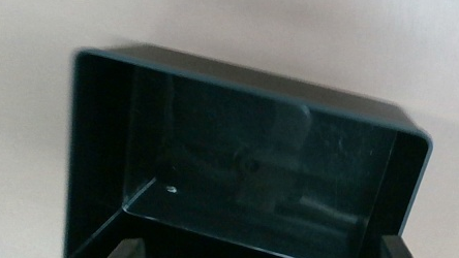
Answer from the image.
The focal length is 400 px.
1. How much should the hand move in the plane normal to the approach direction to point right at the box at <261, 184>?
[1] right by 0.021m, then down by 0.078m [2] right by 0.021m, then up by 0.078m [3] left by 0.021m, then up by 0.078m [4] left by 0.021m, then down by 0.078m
4
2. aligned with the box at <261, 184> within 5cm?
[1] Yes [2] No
2
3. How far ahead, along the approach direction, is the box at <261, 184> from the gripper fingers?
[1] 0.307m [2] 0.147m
1
